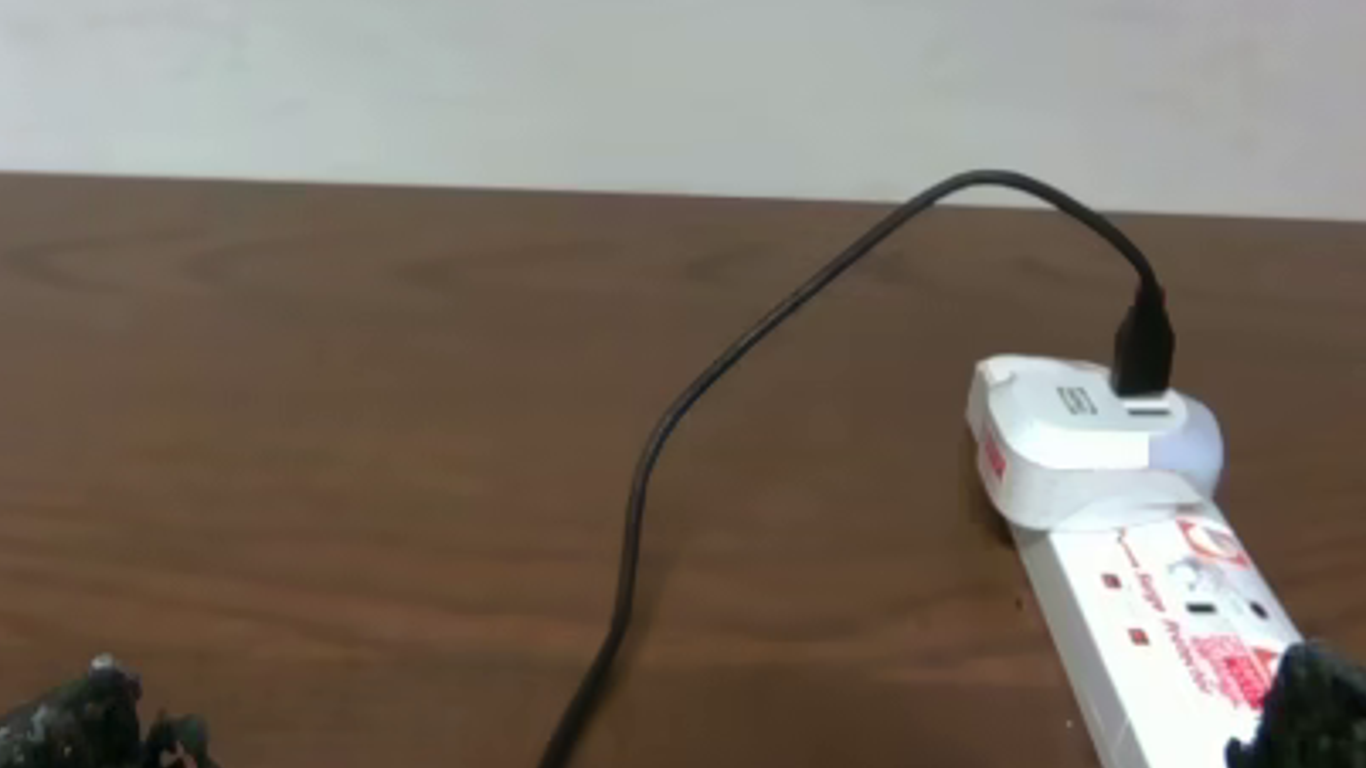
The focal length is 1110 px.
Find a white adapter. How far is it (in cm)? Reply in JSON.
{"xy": [1099, 463], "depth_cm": 33.4}
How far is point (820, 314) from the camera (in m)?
0.51
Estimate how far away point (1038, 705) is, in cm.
31.6
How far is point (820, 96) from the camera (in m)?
0.59
